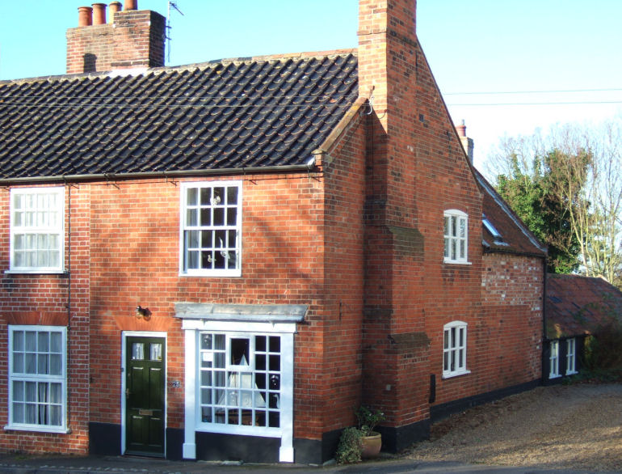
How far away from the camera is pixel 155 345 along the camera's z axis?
576 inches

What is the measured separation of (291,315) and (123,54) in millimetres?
9632

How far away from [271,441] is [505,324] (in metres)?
8.82

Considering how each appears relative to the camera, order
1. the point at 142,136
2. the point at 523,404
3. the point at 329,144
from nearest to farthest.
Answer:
1. the point at 329,144
2. the point at 142,136
3. the point at 523,404

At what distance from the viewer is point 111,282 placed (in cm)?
1500

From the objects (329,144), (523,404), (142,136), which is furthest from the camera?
(523,404)

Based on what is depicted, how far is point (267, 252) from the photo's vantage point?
44.9 ft

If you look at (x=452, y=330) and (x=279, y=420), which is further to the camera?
(x=452, y=330)

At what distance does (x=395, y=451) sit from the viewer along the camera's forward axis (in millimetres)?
14250

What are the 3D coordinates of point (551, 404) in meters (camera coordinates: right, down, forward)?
(6.00, 4.17, 19.56)

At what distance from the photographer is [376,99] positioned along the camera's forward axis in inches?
580

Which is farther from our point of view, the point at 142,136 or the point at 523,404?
the point at 523,404

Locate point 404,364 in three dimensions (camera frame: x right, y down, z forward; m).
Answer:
(1.74, 2.37, 14.62)

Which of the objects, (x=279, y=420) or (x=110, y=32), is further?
(x=110, y=32)

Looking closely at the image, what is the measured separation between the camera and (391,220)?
48.4 feet

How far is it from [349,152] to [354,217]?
1191mm

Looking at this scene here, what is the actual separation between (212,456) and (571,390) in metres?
12.2

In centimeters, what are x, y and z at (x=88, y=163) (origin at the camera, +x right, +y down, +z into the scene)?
(-439, -144, 1545)

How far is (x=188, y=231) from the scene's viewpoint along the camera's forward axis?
14.5 meters

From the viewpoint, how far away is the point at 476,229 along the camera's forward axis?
1881 cm

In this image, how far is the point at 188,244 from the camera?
14.5 meters

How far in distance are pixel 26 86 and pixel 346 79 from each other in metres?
8.64

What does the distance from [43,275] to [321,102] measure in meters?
6.51
